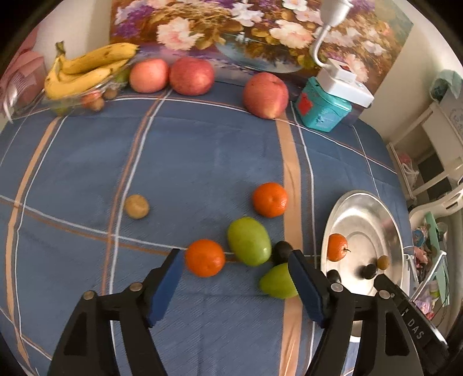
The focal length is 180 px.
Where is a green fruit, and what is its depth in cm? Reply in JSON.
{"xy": [248, 238], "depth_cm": 16.3}
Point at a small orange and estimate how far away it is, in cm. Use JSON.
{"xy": [205, 257], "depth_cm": 15.0}
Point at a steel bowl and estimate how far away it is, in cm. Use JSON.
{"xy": [359, 216], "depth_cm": 24.8}
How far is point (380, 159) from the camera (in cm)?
35.6
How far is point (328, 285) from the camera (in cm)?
7.1
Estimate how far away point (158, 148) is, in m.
0.209
